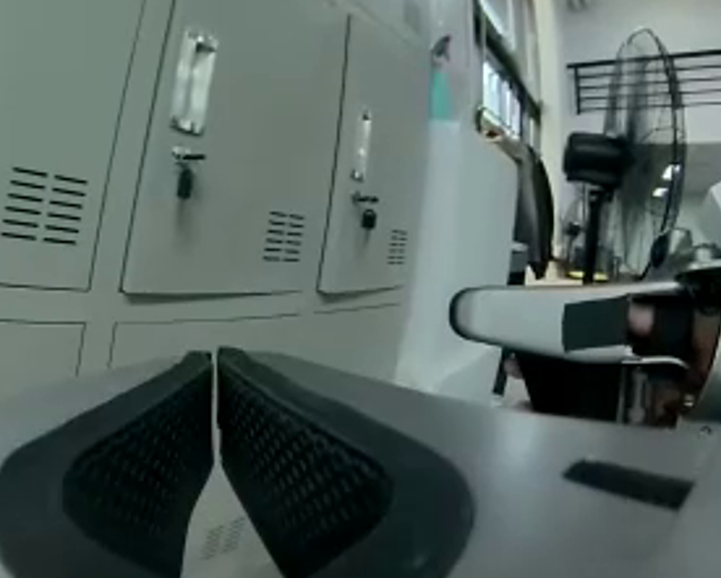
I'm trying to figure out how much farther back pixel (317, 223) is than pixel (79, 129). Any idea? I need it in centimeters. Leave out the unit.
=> 28.5
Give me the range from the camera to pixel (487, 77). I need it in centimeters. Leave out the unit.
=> 331.1
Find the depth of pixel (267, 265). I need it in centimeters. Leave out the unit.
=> 47.4
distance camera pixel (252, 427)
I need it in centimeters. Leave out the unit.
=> 10.2
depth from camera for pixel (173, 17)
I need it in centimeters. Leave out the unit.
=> 28.8
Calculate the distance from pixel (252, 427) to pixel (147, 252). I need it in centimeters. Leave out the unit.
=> 29.5
